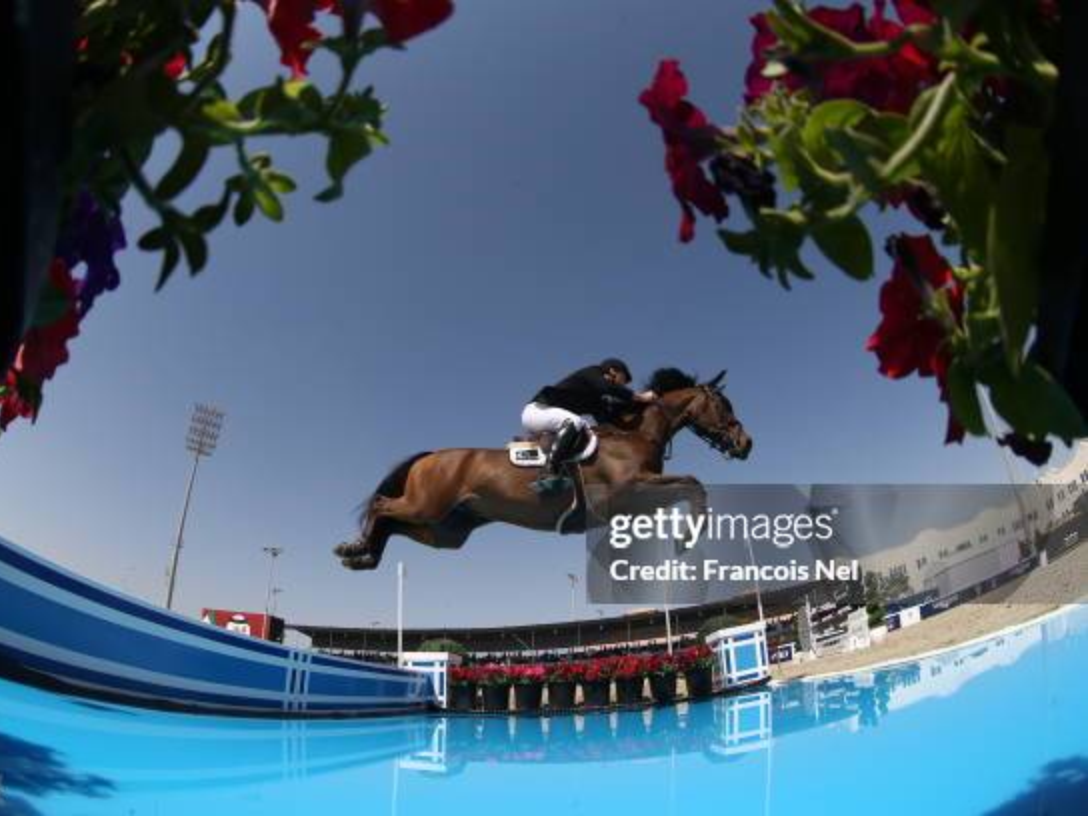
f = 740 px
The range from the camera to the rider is 4.98 m.
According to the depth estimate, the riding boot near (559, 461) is 4.73 m from the camera.
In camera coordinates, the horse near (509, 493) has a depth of 4.81 m.
